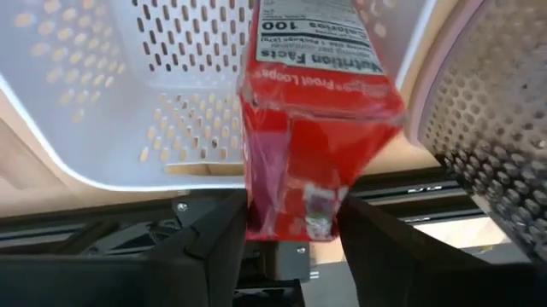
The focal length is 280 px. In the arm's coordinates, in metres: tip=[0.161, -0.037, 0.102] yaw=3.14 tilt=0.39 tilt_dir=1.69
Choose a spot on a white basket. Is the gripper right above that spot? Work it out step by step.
White basket: pixel (120, 66)
Spot straight below the gripper: (298, 202)
Gap right in the picture ~ -0.099 m
Gap up in the picture ~ 0.013 m
Picture right, in the arm's axes = (cos(yaw), sin(yaw)) = (cos(3.14), sin(3.14)) = (-1.000, 0.002)
Picture up, in the arm's axes = (-sin(yaw), cos(yaw)) = (-0.002, -1.000)
Move = gap right * picture right + gap up * picture up = -0.099 * (-1.000, 0.002) + 0.013 * (-0.002, -1.000) = (0.099, -0.013) m
Goal = tip + move = (0.161, -0.037) + (0.099, -0.013) = (0.260, -0.050) m
Distance to move = sqrt(0.099**2 + (-0.013)**2) = 0.100 m
Lined up (within 0.02 m)? 0.100 >= 0.02, so no
